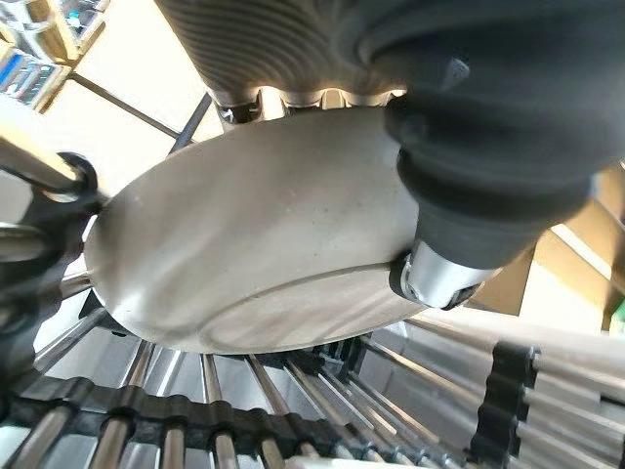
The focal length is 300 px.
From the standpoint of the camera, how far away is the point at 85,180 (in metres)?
0.10

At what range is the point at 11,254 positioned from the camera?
8.6 cm

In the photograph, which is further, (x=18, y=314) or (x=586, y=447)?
(x=586, y=447)

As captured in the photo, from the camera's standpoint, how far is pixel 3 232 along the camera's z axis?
3.31 inches

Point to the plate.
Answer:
(253, 253)

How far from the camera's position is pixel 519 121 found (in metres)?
0.05

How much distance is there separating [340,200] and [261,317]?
0.06 meters

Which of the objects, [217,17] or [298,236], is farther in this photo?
[298,236]

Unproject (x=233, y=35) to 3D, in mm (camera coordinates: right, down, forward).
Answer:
(-20, -52, 73)

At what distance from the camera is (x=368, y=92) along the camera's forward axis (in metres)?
0.10

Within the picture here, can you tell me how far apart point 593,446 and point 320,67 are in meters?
0.23

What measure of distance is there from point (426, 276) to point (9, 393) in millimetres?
142

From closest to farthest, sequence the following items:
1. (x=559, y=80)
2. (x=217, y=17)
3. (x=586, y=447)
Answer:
(x=559, y=80) → (x=217, y=17) → (x=586, y=447)

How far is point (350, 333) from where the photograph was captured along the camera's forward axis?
17.0cm

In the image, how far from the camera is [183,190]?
93 mm

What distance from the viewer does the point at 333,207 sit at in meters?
0.09

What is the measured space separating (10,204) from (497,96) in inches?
4.76

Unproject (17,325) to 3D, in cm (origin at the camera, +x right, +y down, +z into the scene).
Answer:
(-9.8, 2.4, 9.9)
